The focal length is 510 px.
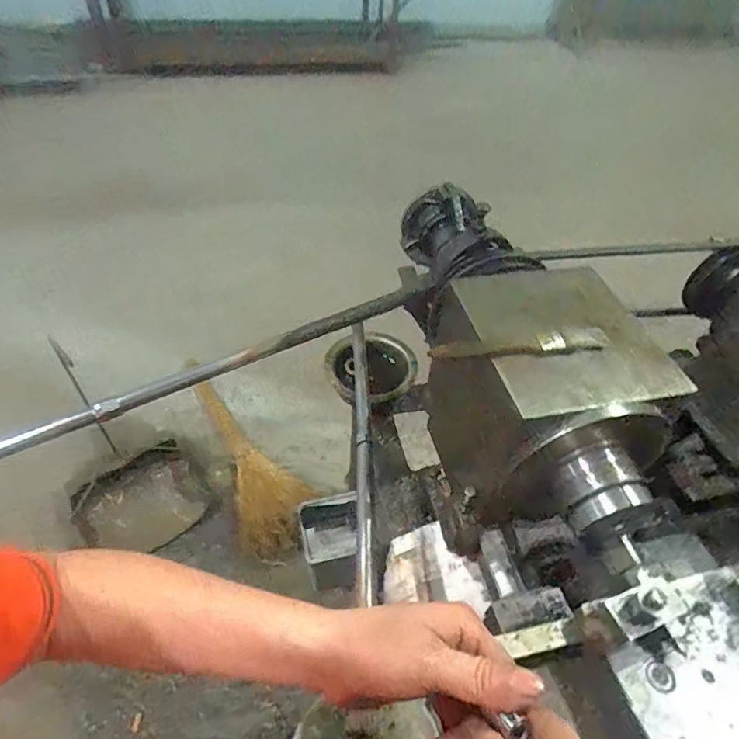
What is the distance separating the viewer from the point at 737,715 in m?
0.34

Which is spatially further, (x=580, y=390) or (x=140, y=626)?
(x=580, y=390)

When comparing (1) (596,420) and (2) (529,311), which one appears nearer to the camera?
(1) (596,420)

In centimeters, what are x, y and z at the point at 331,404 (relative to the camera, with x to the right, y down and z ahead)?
(-12.9, 11.6, 171.2)

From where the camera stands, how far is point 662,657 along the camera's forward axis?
1.200 ft

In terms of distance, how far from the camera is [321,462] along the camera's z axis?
4.984ft

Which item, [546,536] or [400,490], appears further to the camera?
[400,490]

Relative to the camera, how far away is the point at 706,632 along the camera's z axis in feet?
1.24

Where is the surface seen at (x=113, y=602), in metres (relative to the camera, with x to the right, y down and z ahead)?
(-0.162, 0.148, 0.324)

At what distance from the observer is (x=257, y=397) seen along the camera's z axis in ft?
5.61

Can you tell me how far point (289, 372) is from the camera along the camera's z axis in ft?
5.59

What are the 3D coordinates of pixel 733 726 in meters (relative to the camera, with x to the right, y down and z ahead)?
(0.242, 0.237, 0.339)

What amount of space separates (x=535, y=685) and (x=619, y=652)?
0.16 meters

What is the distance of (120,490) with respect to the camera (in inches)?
55.47

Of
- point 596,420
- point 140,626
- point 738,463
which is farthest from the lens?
point 738,463

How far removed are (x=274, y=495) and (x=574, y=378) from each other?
3.861 feet

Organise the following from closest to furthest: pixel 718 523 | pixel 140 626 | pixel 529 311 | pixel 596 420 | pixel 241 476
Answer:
pixel 140 626, pixel 596 420, pixel 529 311, pixel 718 523, pixel 241 476

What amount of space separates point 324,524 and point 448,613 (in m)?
0.42

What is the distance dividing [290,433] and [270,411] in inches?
4.13

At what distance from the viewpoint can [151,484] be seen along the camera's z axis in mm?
1434

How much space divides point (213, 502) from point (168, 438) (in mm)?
226

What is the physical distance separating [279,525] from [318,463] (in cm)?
25.4

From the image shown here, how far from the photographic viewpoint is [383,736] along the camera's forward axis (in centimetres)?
35.1
